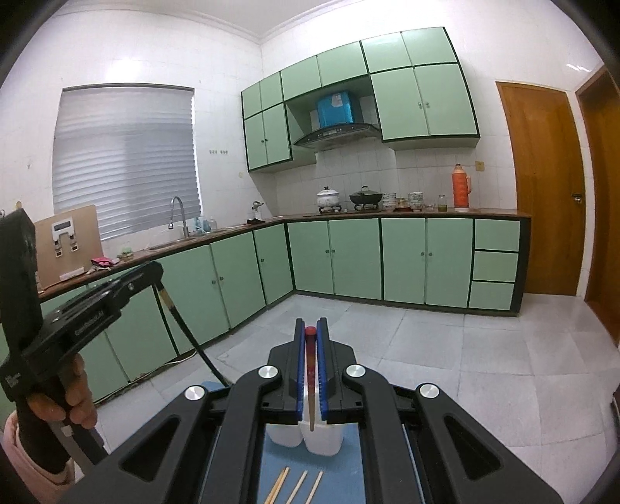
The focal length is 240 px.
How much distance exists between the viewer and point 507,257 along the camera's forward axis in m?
1.27

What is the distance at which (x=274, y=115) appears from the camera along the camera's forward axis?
2102 mm

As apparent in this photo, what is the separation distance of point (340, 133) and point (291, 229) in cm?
101.5

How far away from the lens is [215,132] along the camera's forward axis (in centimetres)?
208.3

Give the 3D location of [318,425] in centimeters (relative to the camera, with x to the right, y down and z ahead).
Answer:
(1.3, 24.3, 29.8)

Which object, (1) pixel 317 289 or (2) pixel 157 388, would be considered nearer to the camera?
(2) pixel 157 388

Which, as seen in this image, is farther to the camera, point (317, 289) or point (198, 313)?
point (317, 289)

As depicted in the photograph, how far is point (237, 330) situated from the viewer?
6.077ft

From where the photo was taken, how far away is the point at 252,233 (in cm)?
195.0

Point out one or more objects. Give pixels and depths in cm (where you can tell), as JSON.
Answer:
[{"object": "matt blue mat", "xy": [348, 465], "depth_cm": 30.6}, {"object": "lacquered red-topped chopstick", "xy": [310, 382]}, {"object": "floor tiles", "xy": [445, 341], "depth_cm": 132.6}]

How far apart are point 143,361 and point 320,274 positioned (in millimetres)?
1683

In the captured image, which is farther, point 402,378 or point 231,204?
point 231,204

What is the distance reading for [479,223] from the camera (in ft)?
4.38

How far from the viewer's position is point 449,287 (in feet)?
5.23

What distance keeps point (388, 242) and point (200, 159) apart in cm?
190.5

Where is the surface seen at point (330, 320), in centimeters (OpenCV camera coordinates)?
(16.3, 44.5, 186.1)

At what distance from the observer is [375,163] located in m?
2.16

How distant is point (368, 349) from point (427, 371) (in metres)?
0.42
